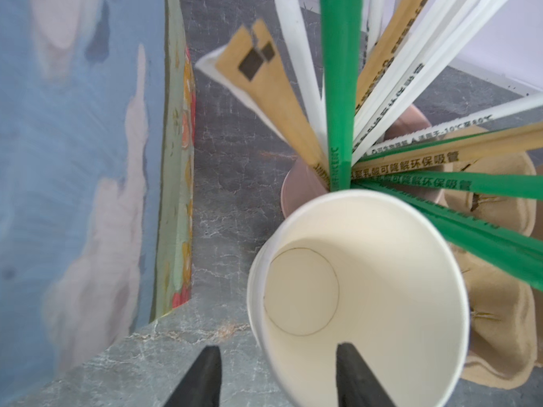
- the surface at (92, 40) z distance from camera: 6.8 cm
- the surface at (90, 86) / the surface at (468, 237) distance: 16.6 cm
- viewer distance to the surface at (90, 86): 6.8 cm
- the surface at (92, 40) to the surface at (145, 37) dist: 4.5 cm
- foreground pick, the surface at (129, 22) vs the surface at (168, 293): the surface at (129, 22)
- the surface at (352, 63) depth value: 8.4 cm
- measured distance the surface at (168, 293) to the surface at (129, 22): 13.7 cm
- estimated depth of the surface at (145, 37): 10.7 cm
